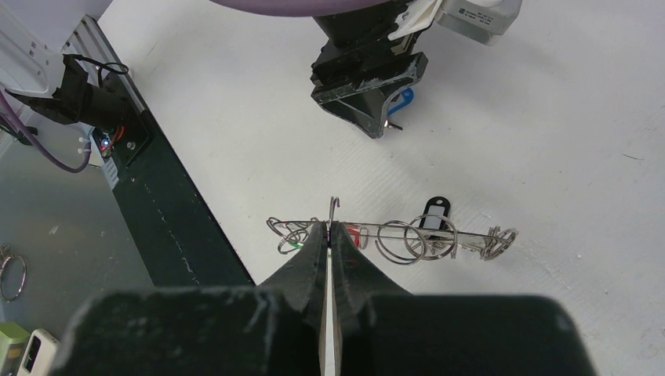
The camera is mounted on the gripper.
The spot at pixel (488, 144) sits 319 millimeters from the camera.
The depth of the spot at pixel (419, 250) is 326 millimeters.
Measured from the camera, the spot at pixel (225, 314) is 32 millimeters away.
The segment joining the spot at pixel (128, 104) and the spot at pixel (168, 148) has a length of 136 millimeters.
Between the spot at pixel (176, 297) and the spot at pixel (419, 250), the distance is 312 millimeters.
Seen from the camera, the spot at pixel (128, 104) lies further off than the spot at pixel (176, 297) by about 533 millimeters.
